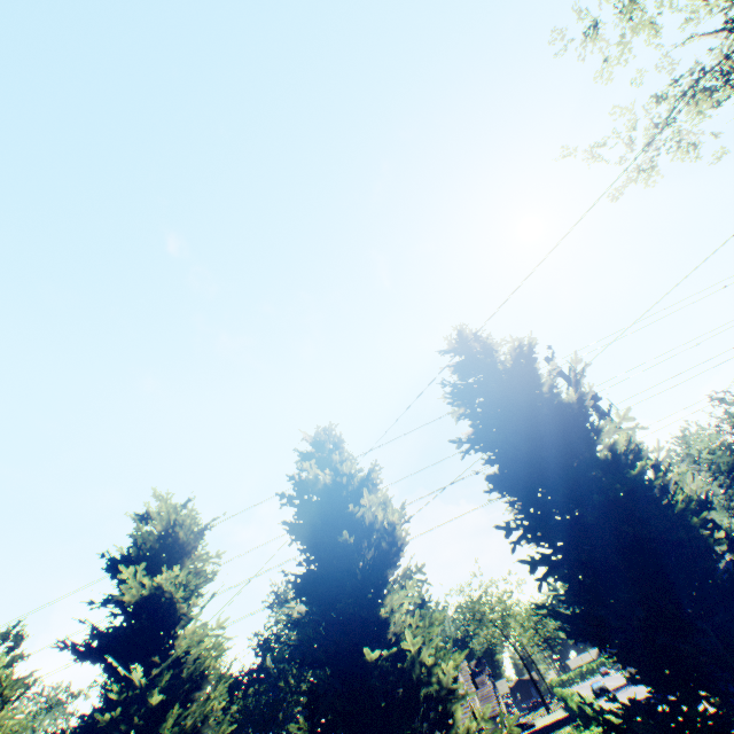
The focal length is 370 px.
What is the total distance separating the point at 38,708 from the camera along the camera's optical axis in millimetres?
54594

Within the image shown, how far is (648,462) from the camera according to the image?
28.0 feet

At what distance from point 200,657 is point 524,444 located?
9.37m

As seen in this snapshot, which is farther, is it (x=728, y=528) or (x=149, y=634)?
(x=728, y=528)

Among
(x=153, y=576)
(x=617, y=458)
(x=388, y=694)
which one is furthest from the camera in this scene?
(x=153, y=576)

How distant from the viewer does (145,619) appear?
908 cm

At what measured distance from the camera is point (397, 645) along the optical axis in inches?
291

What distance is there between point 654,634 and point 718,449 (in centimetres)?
2816

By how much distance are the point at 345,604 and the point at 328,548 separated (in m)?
1.58

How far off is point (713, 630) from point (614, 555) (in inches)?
58.5

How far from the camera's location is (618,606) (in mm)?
6688

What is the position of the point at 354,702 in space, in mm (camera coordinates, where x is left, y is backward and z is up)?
(224, -6824, -6238)

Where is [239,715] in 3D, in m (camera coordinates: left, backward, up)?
(20.53, -58.91, -55.87)

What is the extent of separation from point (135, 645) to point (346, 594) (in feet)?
17.2

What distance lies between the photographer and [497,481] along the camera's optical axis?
887cm

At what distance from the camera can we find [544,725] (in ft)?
132

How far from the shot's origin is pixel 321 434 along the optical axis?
11312 millimetres

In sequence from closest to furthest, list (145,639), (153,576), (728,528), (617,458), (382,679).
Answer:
1. (382,679)
2. (617,458)
3. (145,639)
4. (153,576)
5. (728,528)

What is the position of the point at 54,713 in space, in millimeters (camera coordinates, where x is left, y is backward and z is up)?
(54713, -64250, -60736)

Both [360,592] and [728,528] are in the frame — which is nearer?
[360,592]

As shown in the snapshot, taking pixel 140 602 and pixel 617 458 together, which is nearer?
pixel 617 458

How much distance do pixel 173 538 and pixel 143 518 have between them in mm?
1667

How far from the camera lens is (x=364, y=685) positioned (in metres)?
6.33
